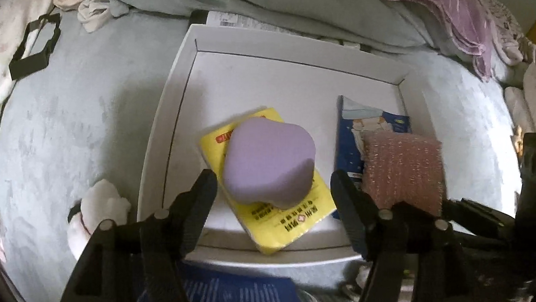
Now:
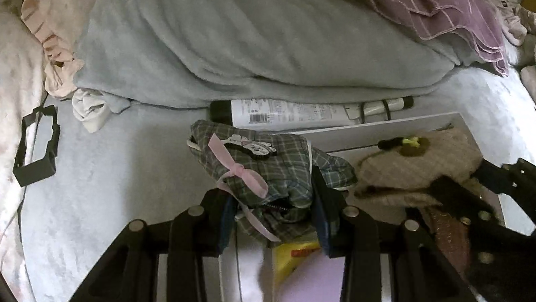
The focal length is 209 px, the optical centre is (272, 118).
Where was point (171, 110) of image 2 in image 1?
[160, 17]
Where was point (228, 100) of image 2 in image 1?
[207, 10]
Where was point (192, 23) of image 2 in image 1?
out of view
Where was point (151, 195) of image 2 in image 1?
[125, 73]
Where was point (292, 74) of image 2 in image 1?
out of view
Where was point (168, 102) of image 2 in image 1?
[159, 8]
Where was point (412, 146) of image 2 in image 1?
moved
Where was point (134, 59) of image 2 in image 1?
out of view
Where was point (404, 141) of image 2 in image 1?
moved
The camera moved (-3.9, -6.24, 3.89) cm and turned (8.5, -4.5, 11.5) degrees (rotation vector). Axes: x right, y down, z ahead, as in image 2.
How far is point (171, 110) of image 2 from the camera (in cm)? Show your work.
Match in image 1: (160, 17)
Lens distortion: too large to triangulate
Depth ≈ 22.7 cm
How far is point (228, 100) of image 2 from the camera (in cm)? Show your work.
Match in image 1: (207, 10)
Lens distortion: too large to triangulate
Depth ≈ 20.3 cm
